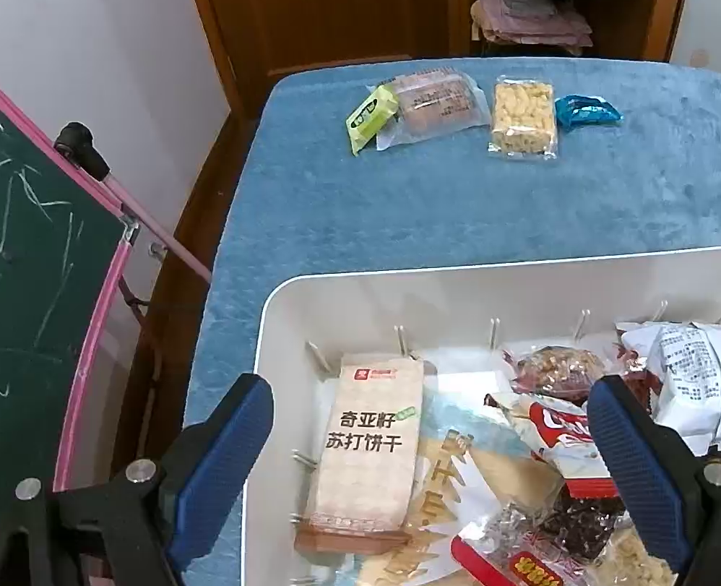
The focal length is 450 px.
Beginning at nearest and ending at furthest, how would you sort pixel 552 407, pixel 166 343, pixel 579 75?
pixel 552 407 < pixel 579 75 < pixel 166 343

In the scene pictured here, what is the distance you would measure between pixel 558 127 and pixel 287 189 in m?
0.280

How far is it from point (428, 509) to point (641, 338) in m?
0.166

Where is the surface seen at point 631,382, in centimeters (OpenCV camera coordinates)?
(15.8, 5.6, 22.4)

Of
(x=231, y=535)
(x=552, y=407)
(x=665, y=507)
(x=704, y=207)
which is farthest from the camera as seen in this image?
(x=704, y=207)

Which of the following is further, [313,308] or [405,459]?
[313,308]

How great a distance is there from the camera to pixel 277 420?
225mm

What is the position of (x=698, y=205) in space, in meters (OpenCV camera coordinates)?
(0.309, -0.077, 0.316)

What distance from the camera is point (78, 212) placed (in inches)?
21.03

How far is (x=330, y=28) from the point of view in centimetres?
131.1

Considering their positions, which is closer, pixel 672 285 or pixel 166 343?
pixel 672 285

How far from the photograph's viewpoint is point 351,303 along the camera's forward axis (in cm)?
25.4

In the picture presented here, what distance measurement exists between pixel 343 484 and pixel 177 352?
101.1 cm

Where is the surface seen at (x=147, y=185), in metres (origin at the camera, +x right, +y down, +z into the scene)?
(-0.610, -0.288, 1.129)

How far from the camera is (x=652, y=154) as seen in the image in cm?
35.9

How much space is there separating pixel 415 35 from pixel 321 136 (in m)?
1.135

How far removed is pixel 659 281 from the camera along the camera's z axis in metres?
0.226

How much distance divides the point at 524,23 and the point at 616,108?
2.282 feet

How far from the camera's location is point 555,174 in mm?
364

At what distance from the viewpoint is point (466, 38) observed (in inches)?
50.27

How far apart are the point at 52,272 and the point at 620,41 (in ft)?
3.748

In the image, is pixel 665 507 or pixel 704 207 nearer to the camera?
pixel 665 507

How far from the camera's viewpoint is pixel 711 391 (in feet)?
0.589
